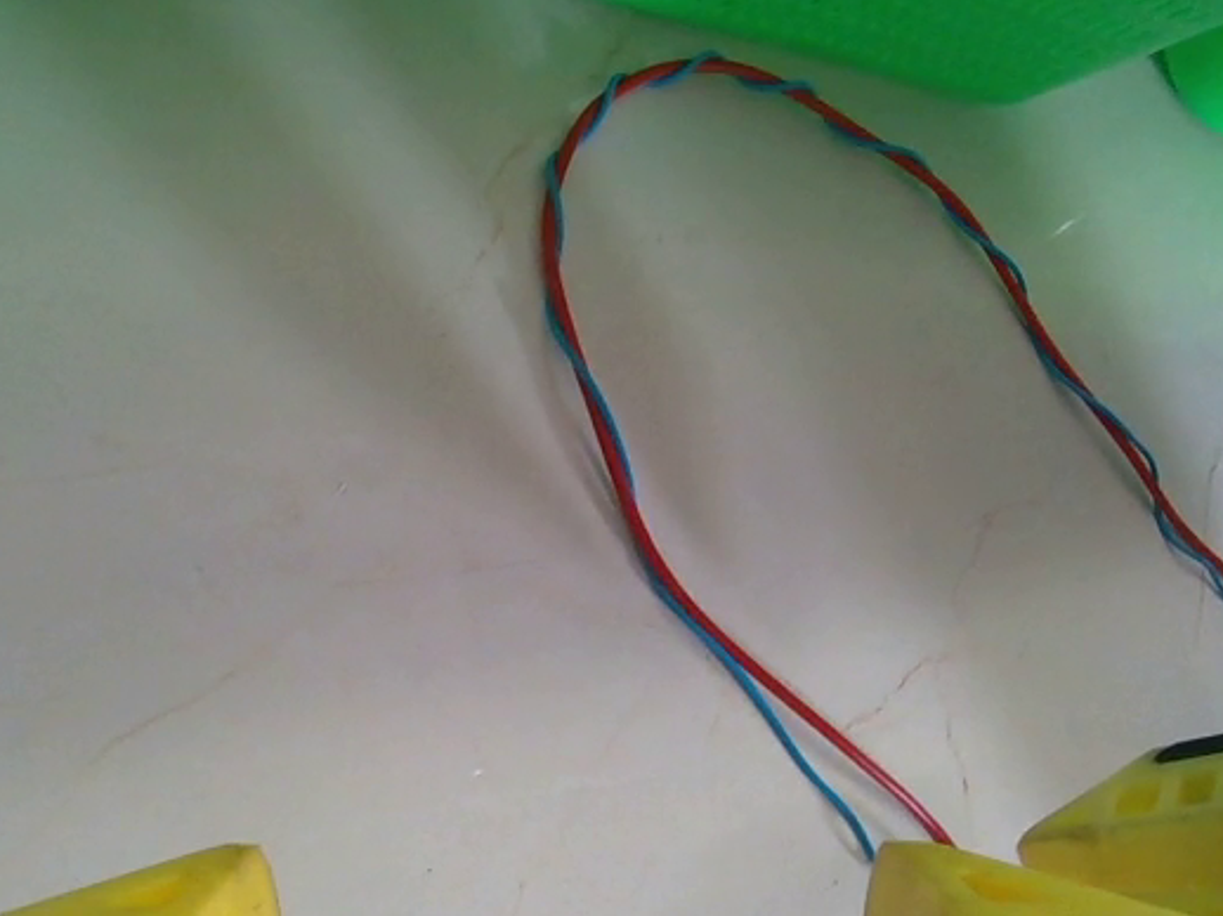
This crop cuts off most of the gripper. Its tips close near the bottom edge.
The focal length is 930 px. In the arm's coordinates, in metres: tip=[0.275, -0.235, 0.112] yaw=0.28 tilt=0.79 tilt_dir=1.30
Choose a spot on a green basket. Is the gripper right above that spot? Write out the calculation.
Green basket: pixel (997, 41)
Spot straight below the gripper: (335, 821)
Error right in the image ≈ 0.155 m
Error up in the image ≈ 0.194 m
Image right, in the arm's axes = (cos(yaw), sin(yaw)) = (cos(0.28), sin(0.28)) = (0.961, 0.276)
Image up, in the arm's axes = (-sin(yaw), cos(yaw)) = (-0.276, 0.961)
Move = error right × image right + error up × image up = 0.155 × (0.961, 0.276) + 0.194 × (-0.276, 0.961) = (0.095, 0.229) m
Goal = tip + move = (0.275, -0.235) + (0.095, 0.229) = (0.370, -0.006) m
Distance to move = √(0.095² + 0.229²) = 0.248 m
Lined up (within 0.02 m)? 0.248 ≥ 0.02, so no
